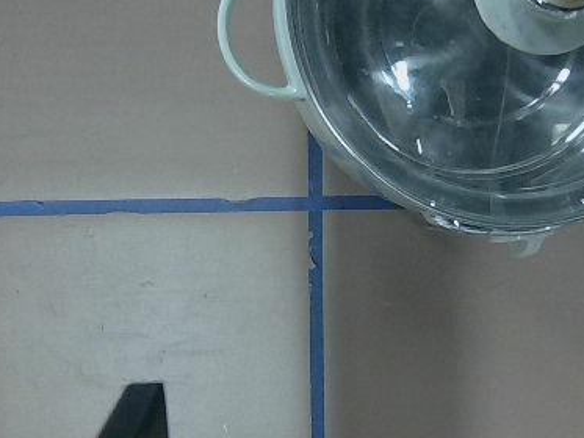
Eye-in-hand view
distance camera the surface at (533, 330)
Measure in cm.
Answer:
52.1 cm
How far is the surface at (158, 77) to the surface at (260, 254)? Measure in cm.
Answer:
14.0 cm
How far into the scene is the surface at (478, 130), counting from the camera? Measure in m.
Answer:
0.444 m
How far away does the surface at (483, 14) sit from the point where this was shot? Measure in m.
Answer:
0.332 m
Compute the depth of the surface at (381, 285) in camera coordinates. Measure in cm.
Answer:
51.9 cm
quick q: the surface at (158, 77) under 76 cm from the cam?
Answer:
Yes
